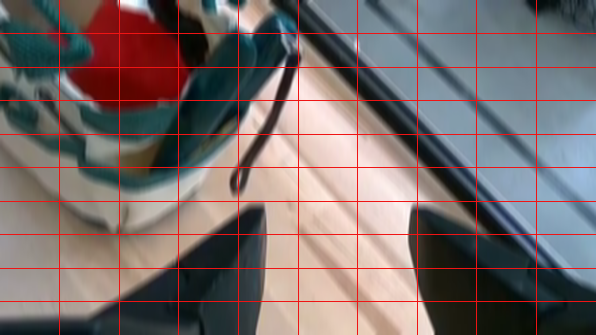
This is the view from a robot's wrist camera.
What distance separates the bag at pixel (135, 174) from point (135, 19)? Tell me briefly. About 3.6 in apart.
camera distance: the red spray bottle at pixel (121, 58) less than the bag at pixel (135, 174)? no
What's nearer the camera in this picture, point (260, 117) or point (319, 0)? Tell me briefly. The closer one is point (260, 117).
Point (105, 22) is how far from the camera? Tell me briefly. Somewhere near 9.6 in.
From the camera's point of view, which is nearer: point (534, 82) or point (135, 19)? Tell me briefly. It looks like point (135, 19) is nearer.
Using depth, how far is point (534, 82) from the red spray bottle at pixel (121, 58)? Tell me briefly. roughly 88.9 in
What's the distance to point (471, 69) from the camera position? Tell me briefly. About 78.0 in from the camera.
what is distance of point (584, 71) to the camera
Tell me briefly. The depth is 89.0 in.
